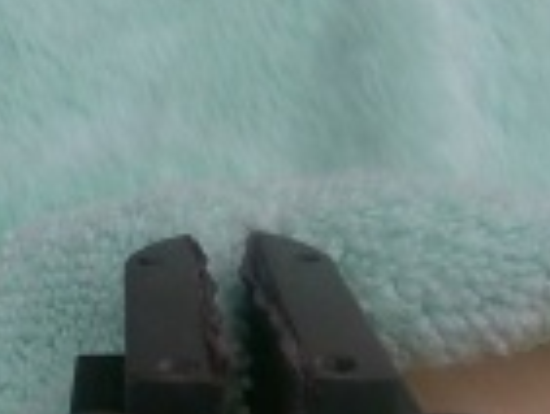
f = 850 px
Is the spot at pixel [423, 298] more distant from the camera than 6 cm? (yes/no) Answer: Yes
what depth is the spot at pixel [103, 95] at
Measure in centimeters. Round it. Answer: 19
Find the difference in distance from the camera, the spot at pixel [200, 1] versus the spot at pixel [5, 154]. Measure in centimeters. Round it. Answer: 3
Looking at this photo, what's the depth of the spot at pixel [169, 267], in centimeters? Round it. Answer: 10
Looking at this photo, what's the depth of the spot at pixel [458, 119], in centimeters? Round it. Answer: 20
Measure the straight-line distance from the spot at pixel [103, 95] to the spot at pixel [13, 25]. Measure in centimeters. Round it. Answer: 3
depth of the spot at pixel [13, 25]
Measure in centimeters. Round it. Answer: 20
